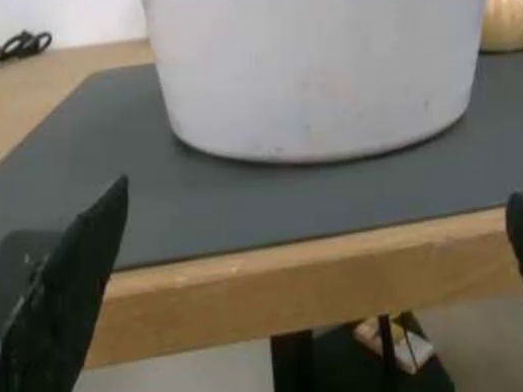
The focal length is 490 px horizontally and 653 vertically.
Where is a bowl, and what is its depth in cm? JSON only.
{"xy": [318, 14], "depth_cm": 21.4}
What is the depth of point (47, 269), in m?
0.094
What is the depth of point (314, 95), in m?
0.230
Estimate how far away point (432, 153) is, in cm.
24.9
